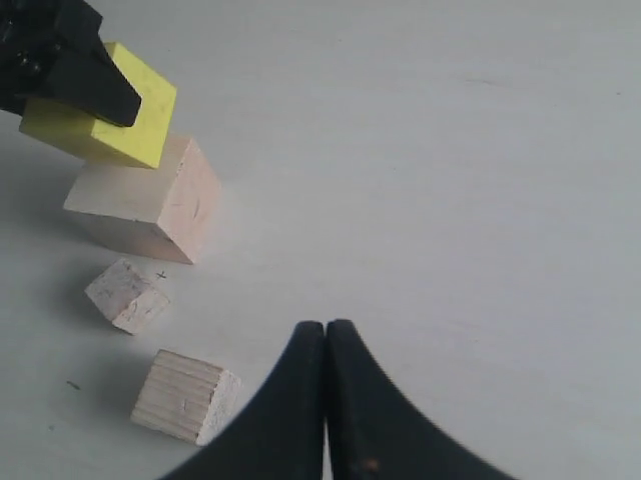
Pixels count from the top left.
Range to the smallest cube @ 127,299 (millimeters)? 376
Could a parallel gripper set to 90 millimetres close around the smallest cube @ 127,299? Yes
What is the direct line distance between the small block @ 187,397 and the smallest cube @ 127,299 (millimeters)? 94
